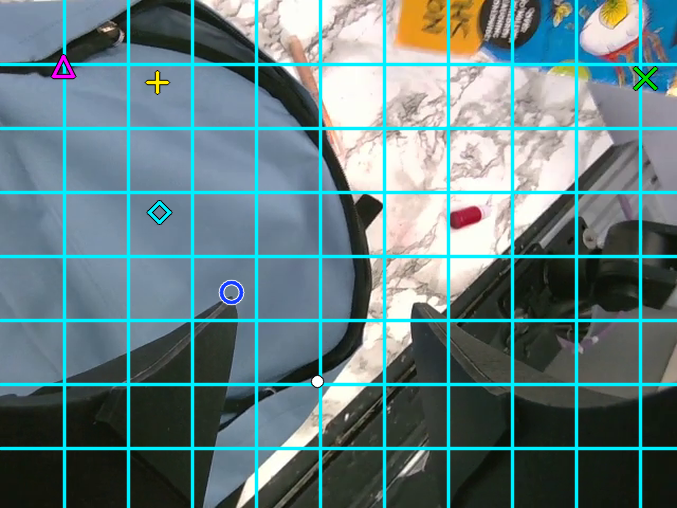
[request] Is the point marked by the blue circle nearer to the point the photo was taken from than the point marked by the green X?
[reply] nope
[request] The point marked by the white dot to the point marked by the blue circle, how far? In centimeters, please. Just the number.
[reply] 8.6
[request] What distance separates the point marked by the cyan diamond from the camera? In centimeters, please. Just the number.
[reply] 26.6
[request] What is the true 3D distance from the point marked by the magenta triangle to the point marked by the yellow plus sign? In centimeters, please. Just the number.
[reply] 5.2
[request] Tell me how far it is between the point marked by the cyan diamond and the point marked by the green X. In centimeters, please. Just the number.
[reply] 28.4
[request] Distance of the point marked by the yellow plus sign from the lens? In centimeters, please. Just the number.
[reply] 26.8
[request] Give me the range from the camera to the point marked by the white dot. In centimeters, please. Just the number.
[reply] 28.7
